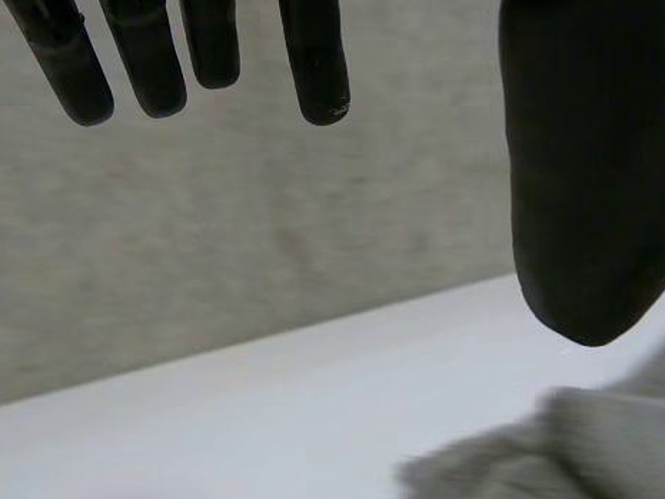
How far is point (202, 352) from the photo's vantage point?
635mm

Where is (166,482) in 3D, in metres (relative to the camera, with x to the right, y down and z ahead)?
(-0.114, 0.159, 0.384)

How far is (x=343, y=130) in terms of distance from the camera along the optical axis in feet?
2.323

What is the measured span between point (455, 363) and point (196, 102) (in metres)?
0.396

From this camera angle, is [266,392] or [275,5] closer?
[266,392]

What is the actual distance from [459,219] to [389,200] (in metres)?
0.117

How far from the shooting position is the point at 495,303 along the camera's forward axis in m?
0.720

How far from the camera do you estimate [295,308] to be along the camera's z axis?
2.252ft

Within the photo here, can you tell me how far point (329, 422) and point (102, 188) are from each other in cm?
34.1

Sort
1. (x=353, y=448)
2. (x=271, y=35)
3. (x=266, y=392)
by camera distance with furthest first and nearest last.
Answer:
(x=271, y=35), (x=266, y=392), (x=353, y=448)

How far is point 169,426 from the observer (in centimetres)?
46.4

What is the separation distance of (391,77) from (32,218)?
0.465 meters

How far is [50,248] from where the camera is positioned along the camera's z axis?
0.565 m

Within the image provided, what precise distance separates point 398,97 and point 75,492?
578mm

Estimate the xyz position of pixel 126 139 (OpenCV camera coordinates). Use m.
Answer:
(-0.223, -0.119, 0.593)

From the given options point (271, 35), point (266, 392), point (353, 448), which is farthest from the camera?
point (271, 35)

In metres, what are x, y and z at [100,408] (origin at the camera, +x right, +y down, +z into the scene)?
(-0.214, 0.146, 0.513)

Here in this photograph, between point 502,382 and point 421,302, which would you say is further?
point 421,302

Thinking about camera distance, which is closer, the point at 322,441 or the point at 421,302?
the point at 322,441

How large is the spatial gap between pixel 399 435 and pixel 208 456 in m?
0.146

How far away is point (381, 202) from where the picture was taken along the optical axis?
2.409 feet

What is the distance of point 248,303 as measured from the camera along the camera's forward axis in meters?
0.660

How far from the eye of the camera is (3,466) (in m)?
0.417
